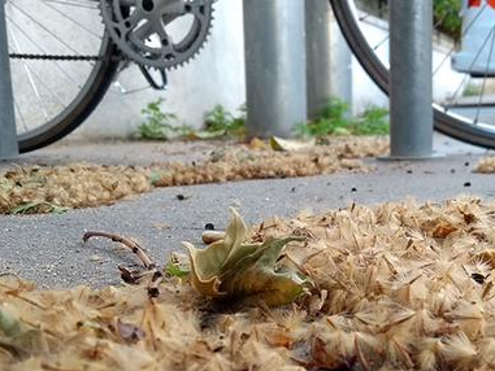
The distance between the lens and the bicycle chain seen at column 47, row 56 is 242.1 cm.
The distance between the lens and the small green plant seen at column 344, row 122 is 332.0 cm.
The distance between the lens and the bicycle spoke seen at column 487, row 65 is 231.6 cm.
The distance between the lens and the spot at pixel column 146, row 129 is 320.5 cm.
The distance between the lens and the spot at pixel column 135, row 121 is 323.8 cm.
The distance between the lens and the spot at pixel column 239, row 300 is 134.7 cm.
